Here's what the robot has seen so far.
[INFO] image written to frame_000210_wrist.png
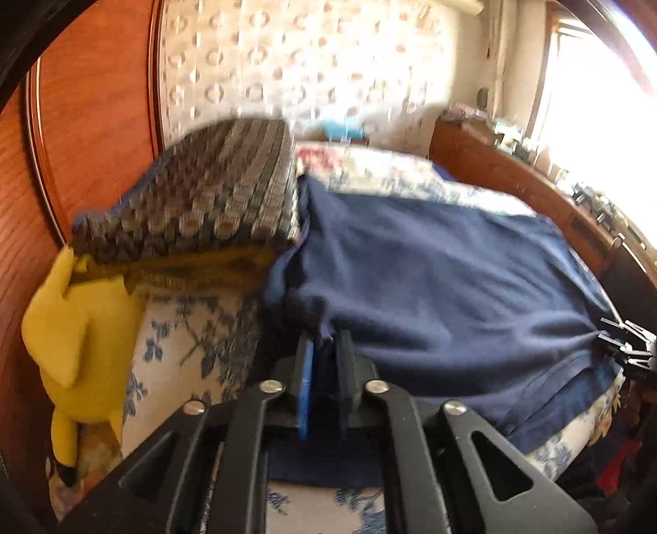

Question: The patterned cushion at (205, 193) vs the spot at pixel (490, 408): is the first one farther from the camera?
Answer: Yes

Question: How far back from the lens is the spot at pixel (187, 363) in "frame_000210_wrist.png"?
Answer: ~14.2 centimeters

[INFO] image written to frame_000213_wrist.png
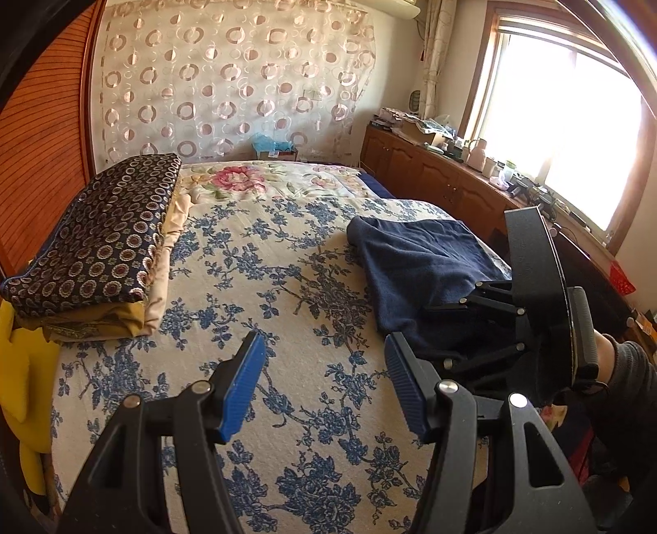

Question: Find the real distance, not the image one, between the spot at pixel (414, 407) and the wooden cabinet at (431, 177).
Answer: ~178.6 centimeters

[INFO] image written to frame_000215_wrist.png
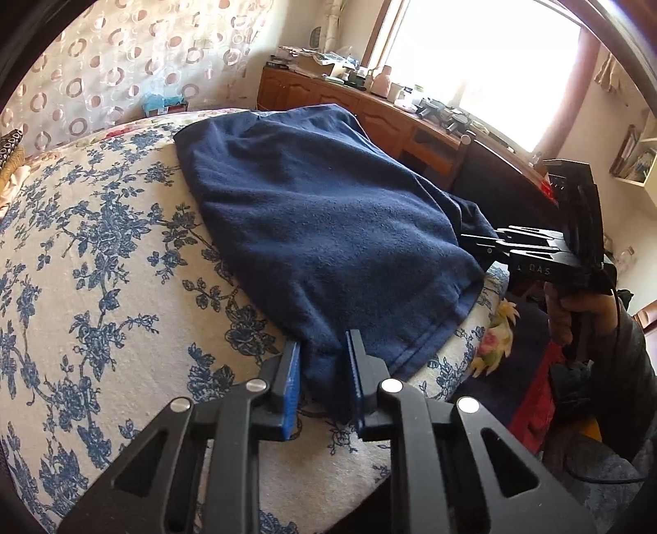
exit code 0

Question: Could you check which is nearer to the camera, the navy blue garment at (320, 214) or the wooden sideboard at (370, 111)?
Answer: The navy blue garment

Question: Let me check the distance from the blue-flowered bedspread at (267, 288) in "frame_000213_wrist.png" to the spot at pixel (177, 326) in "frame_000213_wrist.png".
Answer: ~10.0 centimeters

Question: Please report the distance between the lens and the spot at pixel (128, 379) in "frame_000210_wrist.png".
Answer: ~12.5 centimeters

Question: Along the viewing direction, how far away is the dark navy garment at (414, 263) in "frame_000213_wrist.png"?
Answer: ~28.6 centimeters

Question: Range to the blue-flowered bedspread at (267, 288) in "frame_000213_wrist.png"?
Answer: ~25.6 centimeters

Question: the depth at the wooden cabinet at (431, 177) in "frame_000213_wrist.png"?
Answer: ~155.5 centimeters

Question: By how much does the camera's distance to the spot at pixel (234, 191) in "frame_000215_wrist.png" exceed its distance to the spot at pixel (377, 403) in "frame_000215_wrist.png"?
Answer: ~9.9 centimeters

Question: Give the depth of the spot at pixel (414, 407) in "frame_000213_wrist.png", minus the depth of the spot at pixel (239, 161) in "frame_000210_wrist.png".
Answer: -14.9 centimeters

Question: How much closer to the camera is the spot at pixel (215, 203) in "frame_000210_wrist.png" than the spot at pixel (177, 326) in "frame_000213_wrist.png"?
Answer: 3.8 centimeters

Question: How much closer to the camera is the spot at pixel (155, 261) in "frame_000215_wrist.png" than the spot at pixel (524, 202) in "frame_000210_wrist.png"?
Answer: 102.8 centimeters

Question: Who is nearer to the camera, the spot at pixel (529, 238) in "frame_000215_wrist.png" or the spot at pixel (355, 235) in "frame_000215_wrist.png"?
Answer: The spot at pixel (355, 235) in "frame_000215_wrist.png"

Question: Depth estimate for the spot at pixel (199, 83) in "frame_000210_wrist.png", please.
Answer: ~131.1 centimeters

